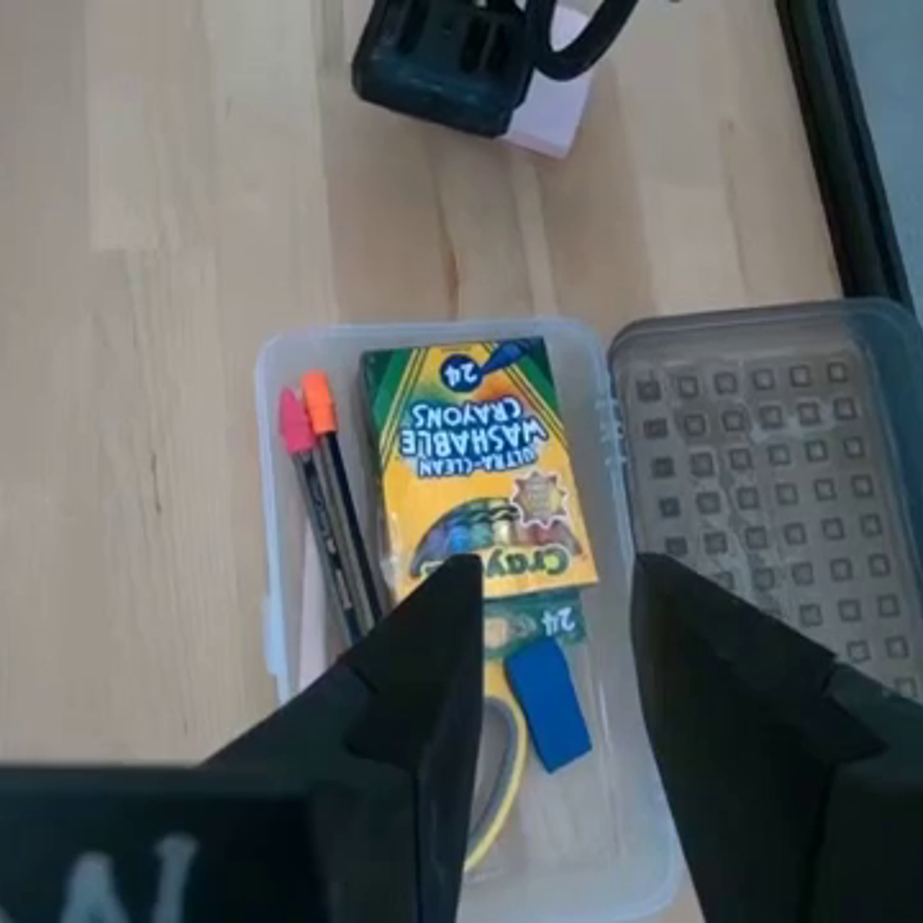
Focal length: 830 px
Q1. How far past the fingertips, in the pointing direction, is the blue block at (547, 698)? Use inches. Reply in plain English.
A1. Looking down the gripper's axis, the fingertips are behind the blue block at (547, 698) by 6.3 inches.

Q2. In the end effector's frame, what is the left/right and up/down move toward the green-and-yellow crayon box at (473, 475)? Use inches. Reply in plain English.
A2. The alignment correction needed for the green-and-yellow crayon box at (473, 475) in gripper coordinates is 0.4 inches left and 2.2 inches down.

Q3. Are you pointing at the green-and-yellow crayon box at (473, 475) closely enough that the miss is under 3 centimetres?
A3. no

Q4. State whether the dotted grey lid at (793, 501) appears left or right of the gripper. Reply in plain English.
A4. The side of the gripper that the dotted grey lid at (793, 501) is on is the right.

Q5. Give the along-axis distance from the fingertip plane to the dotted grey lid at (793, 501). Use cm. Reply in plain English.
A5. Along the tool axis, the dotted grey lid at (793, 501) sits beyond the tool tip by 23.1 centimetres.

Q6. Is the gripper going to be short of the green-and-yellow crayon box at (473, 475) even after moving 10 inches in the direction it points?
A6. no

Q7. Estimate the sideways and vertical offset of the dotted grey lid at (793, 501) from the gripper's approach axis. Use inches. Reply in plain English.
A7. To line the gripper up with the dotted grey lid at (793, 501) in its own frame, it should move 5.1 inches right and 3.4 inches down.

